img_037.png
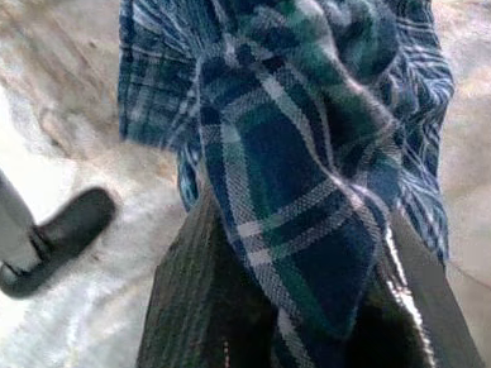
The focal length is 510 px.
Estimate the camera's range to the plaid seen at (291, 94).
62mm.
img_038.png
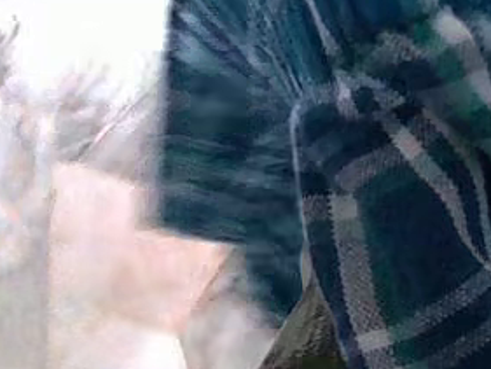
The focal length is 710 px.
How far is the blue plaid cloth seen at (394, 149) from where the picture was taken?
67mm.
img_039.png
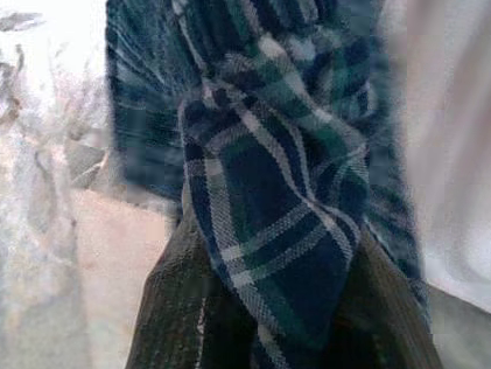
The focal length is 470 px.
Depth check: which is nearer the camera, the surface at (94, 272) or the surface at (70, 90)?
The surface at (94, 272).
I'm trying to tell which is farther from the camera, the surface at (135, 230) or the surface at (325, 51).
The surface at (135, 230).
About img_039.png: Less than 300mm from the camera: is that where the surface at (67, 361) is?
No.
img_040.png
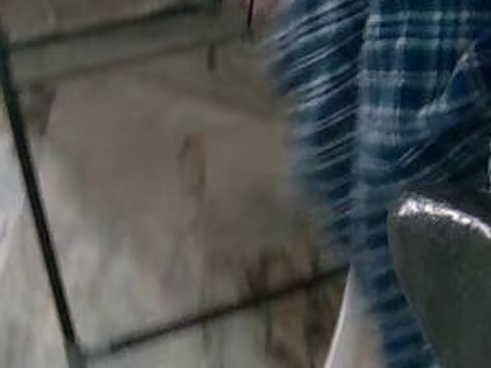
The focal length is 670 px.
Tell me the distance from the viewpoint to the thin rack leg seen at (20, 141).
711mm.
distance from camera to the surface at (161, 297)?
951mm.
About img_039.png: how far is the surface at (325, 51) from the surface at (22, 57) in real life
1158mm.
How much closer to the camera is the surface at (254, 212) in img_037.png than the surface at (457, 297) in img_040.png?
30mm.
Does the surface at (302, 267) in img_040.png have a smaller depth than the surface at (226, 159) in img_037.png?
No.
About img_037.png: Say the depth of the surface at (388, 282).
62mm.
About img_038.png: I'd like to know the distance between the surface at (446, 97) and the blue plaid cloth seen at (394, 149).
8mm.
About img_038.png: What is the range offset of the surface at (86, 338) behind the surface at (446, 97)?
888mm.
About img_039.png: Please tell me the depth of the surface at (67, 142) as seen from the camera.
951mm.
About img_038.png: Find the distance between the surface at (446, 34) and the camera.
71mm.
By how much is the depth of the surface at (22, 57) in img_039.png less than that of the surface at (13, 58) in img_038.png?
311mm.
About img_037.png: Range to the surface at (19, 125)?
809mm.
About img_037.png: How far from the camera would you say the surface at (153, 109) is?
141mm.
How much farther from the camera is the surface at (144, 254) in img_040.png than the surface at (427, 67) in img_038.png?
930mm.
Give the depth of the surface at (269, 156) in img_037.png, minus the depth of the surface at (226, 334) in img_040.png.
-863mm.
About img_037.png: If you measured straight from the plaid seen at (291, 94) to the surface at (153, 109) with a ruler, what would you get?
85mm.
